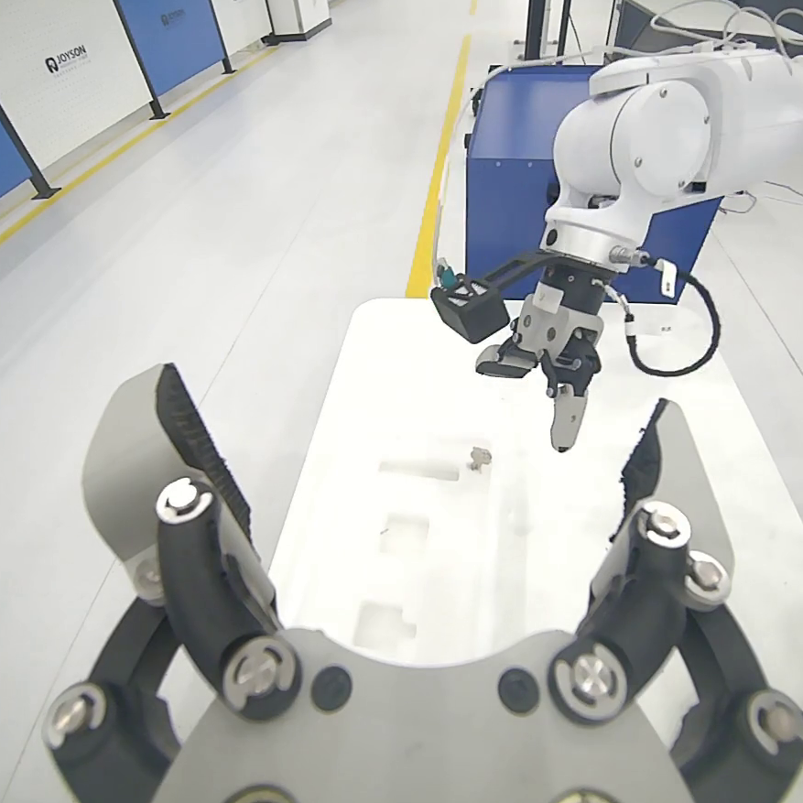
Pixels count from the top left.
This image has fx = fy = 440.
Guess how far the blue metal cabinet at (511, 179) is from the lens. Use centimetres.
approx. 70.3 centimeters
